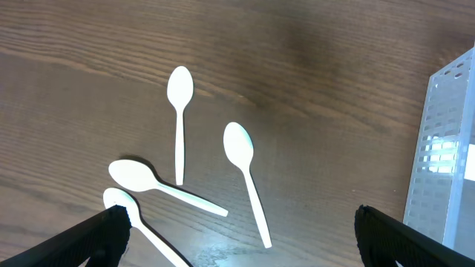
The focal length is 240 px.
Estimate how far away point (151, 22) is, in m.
0.364
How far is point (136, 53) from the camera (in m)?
0.358
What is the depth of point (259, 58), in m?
0.344
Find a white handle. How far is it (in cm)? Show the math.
Pixel: (256, 205)
Edges: (246, 171), (269, 247)
Size in pixels = √((269 - 246)² + (247 - 171)²) = 79 px
Actual size ≈ 10.1 cm
Depth = focal length × actual size / size in pixels = 240 × 10.1 / 79 = 30.7 cm
